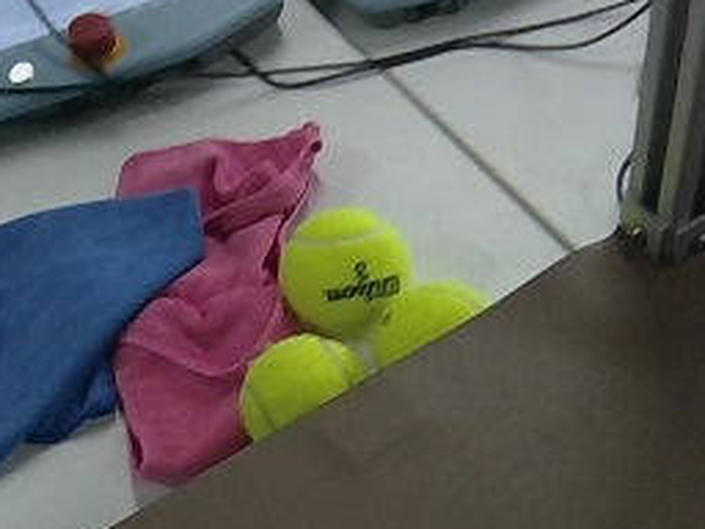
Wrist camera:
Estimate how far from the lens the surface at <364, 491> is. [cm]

about 49.2 centimeters

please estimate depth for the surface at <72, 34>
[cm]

about 73.5 centimeters

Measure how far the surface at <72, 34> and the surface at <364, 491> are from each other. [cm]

about 36.6 centimeters

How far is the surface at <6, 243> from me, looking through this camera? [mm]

about 661 millimeters

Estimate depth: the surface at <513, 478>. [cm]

about 49.1 centimeters

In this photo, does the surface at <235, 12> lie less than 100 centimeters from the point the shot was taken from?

yes

